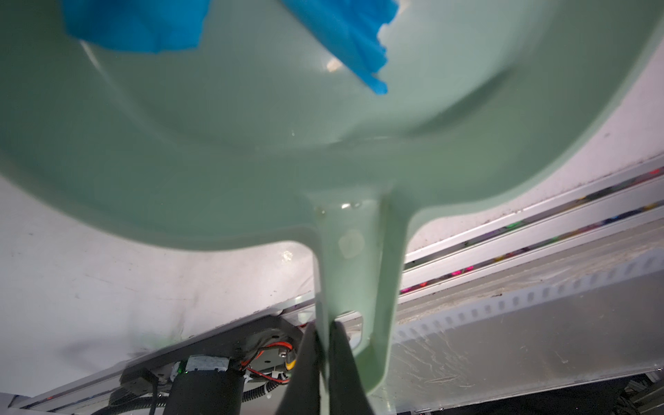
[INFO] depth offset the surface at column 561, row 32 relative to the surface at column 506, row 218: -6 cm
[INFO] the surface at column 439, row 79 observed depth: 8 cm
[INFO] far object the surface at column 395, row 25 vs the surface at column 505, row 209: the surface at column 505, row 209
